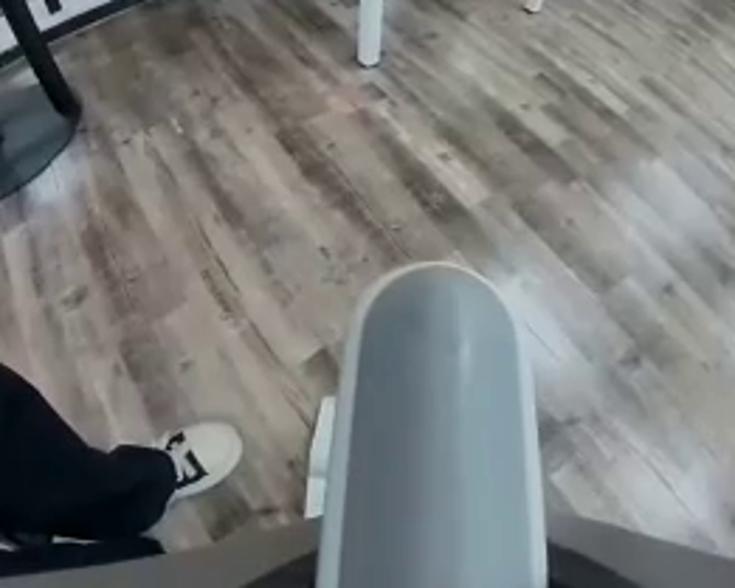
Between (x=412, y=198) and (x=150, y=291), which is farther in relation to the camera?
(x=412, y=198)

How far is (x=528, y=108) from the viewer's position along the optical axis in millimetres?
1280

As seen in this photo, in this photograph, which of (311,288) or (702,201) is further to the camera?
(702,201)

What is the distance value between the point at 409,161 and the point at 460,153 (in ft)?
0.51

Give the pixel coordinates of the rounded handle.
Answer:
(426, 505)

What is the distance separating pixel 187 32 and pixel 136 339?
4.053 feet

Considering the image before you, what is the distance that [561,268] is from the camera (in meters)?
1.00

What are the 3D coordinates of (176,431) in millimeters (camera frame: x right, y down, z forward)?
(-400, 282, 845)

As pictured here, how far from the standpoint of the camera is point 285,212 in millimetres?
1076

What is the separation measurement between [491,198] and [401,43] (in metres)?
0.77

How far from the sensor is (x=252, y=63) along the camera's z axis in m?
1.36

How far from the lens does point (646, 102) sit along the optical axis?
133.9 cm

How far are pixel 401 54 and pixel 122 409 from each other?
137.0 cm

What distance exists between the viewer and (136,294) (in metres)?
0.98

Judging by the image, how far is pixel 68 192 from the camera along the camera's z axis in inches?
43.86

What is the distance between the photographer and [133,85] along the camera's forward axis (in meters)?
1.32

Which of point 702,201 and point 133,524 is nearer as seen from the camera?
point 133,524

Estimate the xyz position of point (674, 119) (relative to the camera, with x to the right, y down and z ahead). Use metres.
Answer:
(1.163, -0.688, 1.303)
